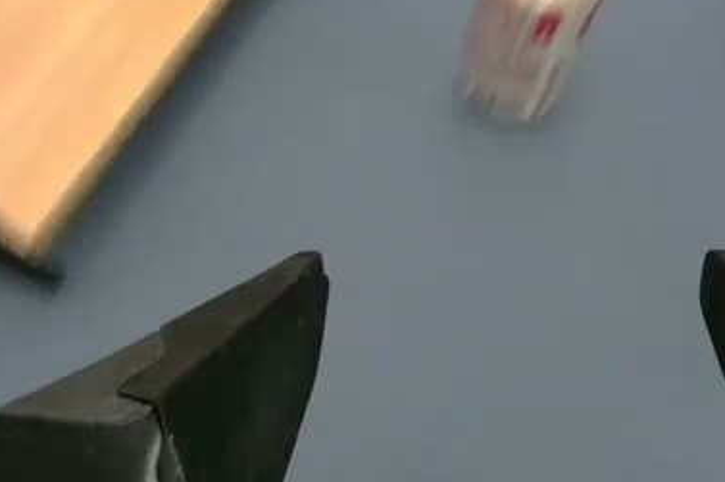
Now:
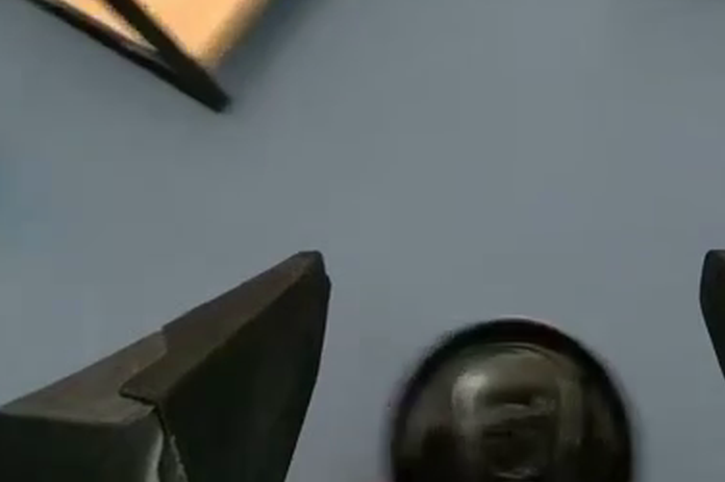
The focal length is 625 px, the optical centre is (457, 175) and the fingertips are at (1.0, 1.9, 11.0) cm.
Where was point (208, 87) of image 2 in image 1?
[41, 265]
